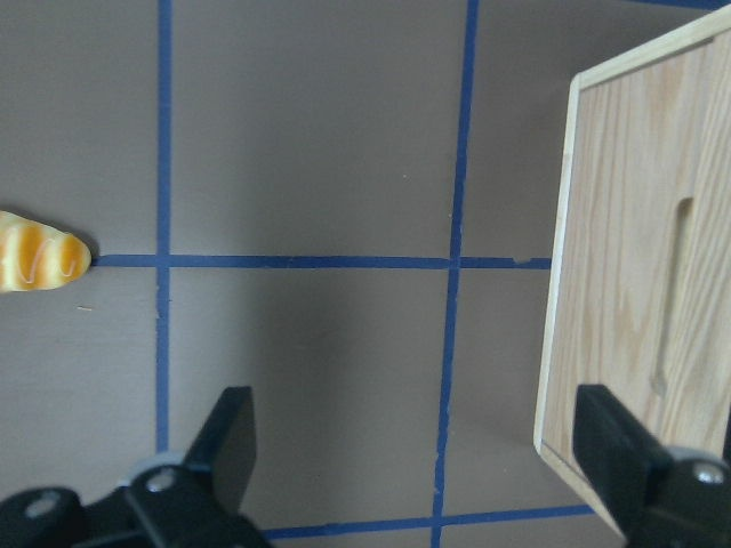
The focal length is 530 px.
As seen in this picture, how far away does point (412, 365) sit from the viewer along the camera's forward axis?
0.423 m

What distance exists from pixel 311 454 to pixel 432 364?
118 millimetres

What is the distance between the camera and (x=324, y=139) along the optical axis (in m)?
0.390

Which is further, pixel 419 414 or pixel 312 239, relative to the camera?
pixel 419 414

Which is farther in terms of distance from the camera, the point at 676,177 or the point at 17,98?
the point at 17,98

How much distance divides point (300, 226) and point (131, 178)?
121mm

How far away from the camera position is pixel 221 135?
0.378 meters

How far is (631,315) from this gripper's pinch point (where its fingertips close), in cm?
22.8

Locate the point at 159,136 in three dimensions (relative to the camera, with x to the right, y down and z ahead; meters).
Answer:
(-0.150, -0.095, 0.372)

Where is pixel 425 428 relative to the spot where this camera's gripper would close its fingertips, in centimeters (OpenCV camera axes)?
(2.9, 8.8, 27.2)

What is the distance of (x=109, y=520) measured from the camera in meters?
0.097

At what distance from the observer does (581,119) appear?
0.396m

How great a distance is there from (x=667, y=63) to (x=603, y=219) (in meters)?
0.104

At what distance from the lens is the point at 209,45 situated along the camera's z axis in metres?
0.370

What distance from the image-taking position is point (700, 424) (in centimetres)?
27.0

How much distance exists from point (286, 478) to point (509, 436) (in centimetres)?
18.5

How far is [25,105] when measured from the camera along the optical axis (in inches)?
14.01

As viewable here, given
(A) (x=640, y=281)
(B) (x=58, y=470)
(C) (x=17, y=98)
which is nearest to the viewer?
(A) (x=640, y=281)

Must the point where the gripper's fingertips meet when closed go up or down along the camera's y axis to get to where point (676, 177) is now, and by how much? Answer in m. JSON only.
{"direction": "up", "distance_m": 0.091}

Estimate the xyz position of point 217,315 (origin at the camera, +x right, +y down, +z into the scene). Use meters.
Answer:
(-0.116, 0.032, 0.393)

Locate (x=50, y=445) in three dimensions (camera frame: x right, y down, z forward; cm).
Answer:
(-23.5, 12.6, 38.5)

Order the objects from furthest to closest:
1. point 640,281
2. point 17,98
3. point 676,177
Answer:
1. point 17,98
2. point 640,281
3. point 676,177

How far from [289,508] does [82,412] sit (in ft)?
0.560

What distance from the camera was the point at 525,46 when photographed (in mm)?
404

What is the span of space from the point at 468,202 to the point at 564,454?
20.3 cm

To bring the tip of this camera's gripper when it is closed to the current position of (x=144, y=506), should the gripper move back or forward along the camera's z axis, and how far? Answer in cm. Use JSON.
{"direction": "back", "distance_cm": 6.7}
